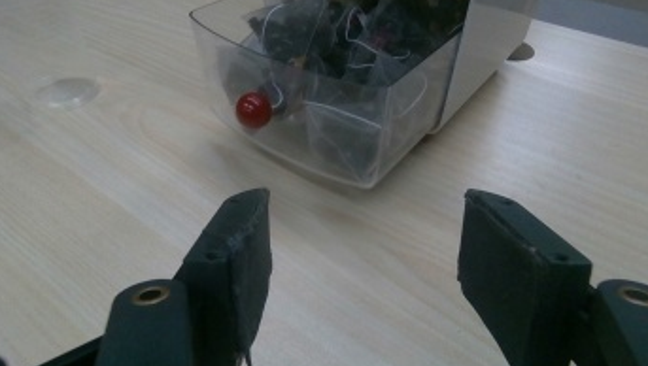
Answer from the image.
Which is closer: the surface at (463, 174), the surface at (528, 338)?
The surface at (528, 338).
Could you tell me how far apart the surface at (44, 4) and the surface at (463, 336) really are? Use centimeters.
About 29.8 cm.
Checking: how far is the surface at (44, 4) from my camera right now? Use centimeters.
About 24.9 cm.
Pick the nearer of the surface at (463, 336) and the surface at (386, 236).
The surface at (463, 336).
Could you estimate how far the surface at (150, 146) is from the camera? Use centimeters.
About 26.8 cm.
